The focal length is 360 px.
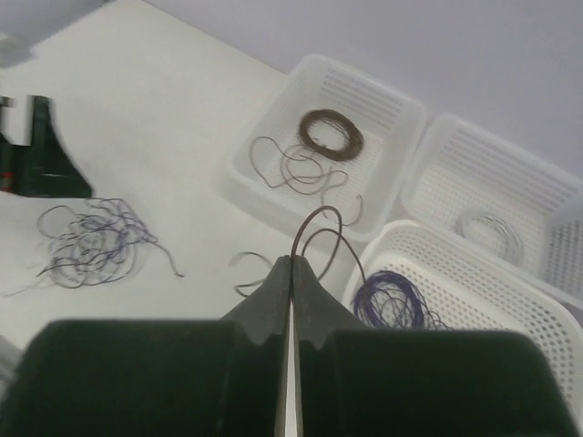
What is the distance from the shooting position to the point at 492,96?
2.056 ft

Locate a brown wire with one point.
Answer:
[325, 208]

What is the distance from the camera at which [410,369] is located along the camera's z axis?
3.1 cm

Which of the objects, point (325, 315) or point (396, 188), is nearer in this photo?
point (325, 315)

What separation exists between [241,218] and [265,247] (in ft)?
0.22

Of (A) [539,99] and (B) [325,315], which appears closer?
(B) [325,315]

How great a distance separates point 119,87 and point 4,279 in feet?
1.36

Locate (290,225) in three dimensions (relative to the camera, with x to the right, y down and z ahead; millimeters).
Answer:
(-4, 4, 626)

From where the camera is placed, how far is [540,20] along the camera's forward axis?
51.3cm

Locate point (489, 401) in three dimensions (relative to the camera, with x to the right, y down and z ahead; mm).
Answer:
(16, 15, 29)

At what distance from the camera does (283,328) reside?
75mm

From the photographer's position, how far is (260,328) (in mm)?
73

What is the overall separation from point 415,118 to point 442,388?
2.353ft

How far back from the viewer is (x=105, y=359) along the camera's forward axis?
0.03m

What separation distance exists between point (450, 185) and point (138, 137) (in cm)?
62.6

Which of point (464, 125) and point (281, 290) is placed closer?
point (281, 290)

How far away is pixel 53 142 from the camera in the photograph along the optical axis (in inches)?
14.32

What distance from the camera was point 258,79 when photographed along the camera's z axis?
2.586 ft
